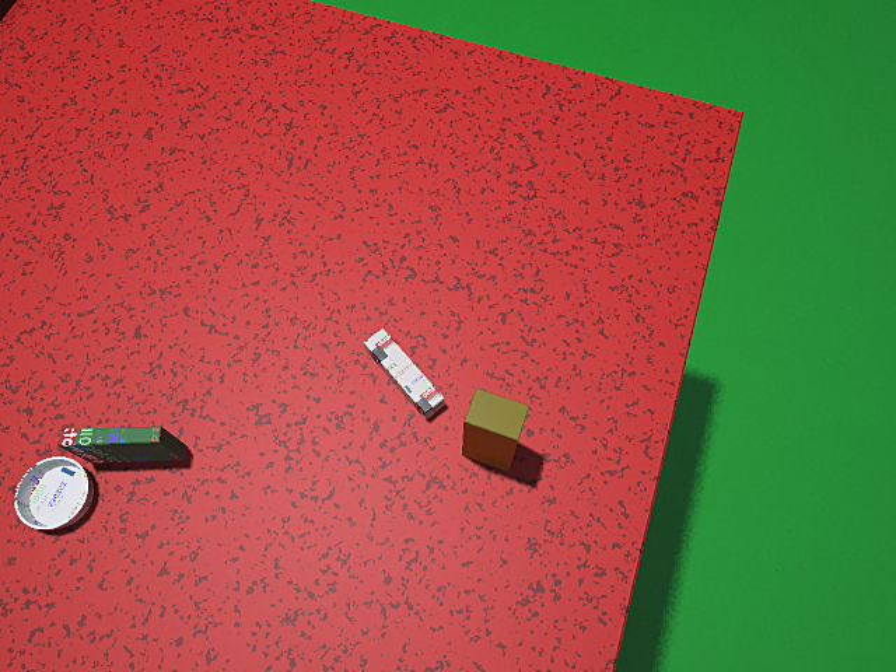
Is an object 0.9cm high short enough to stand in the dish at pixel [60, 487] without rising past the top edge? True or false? true
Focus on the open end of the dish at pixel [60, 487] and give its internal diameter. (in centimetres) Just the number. 4.9
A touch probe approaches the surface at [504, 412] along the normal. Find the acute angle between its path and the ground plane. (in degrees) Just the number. 90
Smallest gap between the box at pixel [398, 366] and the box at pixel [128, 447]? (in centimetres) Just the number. 15.4
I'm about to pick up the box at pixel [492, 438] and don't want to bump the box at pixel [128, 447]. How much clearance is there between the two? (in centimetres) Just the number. 20.9
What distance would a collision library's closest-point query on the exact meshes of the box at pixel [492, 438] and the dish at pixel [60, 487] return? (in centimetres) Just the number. 27.1
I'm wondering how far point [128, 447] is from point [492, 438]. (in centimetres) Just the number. 25.5
